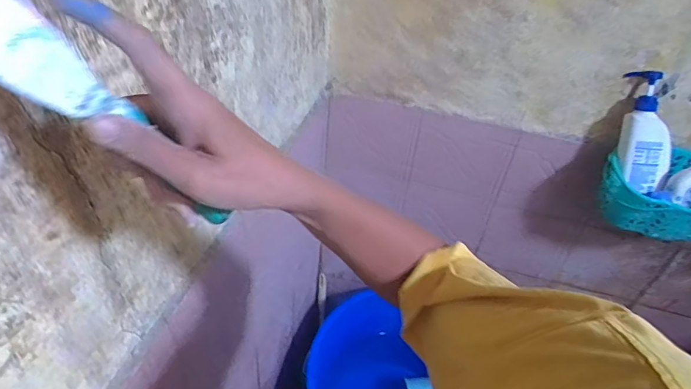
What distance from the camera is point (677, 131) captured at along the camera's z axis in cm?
85.5

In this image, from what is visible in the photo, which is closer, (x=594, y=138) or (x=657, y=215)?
(x=657, y=215)

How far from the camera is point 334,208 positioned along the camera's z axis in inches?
12.92

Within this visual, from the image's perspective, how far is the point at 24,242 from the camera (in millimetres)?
318

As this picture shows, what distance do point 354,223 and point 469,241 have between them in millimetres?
850

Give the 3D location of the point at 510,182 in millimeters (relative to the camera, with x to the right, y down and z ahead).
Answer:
(353, -25, 990)

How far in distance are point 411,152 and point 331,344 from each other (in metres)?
0.459

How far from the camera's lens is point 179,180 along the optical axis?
255mm

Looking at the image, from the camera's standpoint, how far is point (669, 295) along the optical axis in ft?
3.587

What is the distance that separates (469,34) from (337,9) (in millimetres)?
237

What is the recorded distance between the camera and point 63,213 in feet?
1.132

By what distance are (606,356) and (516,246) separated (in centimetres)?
89.2

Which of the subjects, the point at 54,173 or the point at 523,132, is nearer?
the point at 54,173

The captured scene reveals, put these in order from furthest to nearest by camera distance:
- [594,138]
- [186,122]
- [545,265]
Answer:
[545,265] > [594,138] > [186,122]

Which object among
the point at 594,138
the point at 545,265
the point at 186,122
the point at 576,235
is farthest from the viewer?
the point at 545,265

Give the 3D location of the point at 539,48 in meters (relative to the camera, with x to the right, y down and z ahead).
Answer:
(0.337, -0.253, 0.806)

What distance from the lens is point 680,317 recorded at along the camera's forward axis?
1138 millimetres

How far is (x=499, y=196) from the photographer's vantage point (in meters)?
1.027

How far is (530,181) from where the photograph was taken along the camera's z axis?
962mm

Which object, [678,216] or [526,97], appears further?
[526,97]

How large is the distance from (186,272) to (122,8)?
0.315 meters

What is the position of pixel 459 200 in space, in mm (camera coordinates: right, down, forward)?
(266, 14, 1077)

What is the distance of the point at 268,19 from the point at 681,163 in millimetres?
754
